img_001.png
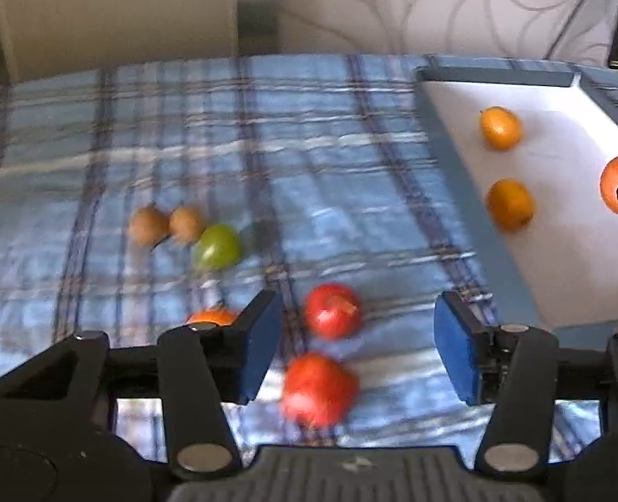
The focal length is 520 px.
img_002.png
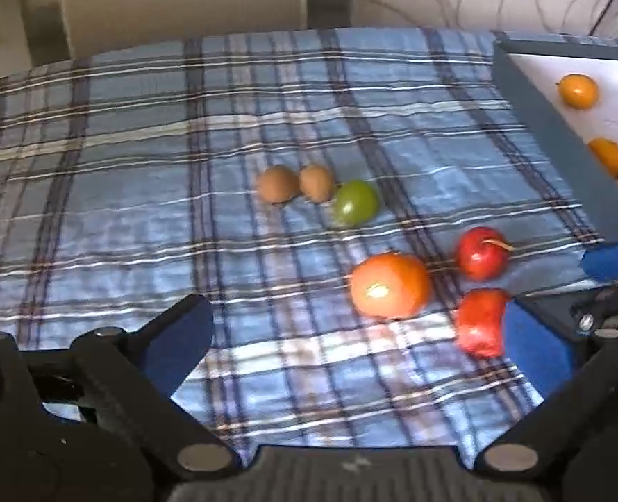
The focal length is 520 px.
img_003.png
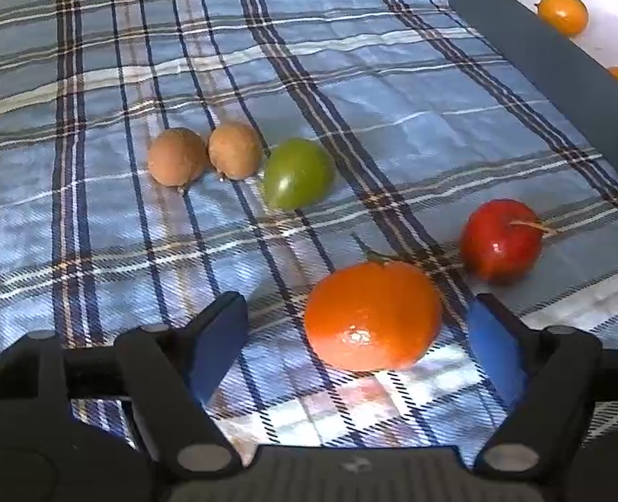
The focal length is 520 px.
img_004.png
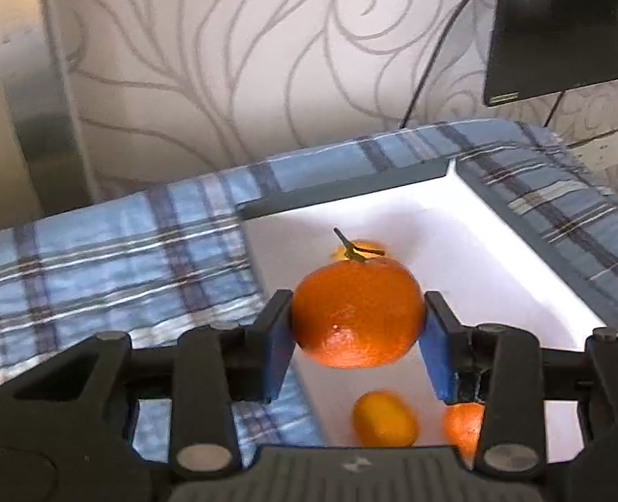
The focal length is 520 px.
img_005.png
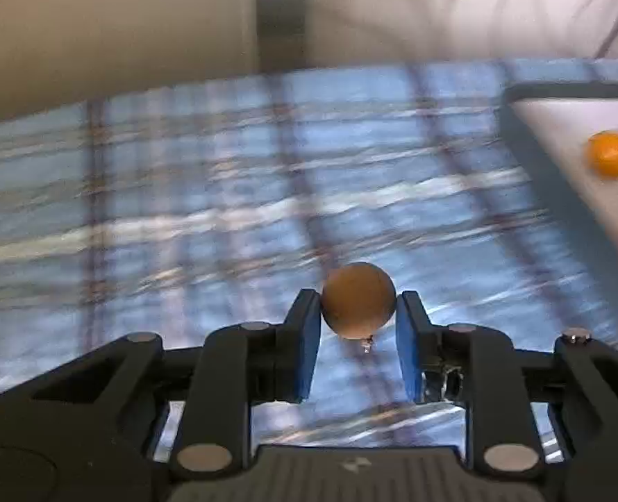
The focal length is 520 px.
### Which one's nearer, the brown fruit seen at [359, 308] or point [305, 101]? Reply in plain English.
Closer: the brown fruit seen at [359, 308]

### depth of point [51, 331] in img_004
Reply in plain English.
About 31.1 centimetres.

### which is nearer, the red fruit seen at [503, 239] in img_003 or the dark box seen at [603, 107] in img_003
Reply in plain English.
Going with the red fruit.

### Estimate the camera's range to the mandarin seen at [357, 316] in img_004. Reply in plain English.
It's about 13.0 centimetres away.

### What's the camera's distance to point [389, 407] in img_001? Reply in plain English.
Point [389, 407] in img_001 sits about 23.9 centimetres away.

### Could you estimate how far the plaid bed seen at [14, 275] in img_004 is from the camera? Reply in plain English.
About 32.2 centimetres from the camera.

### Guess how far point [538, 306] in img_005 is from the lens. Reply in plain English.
24.5 centimetres from the camera.

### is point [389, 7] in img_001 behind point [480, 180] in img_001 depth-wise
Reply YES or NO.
YES

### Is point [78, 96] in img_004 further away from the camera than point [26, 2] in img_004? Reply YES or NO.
YES

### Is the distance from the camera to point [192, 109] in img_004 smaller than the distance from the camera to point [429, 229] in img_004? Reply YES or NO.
NO

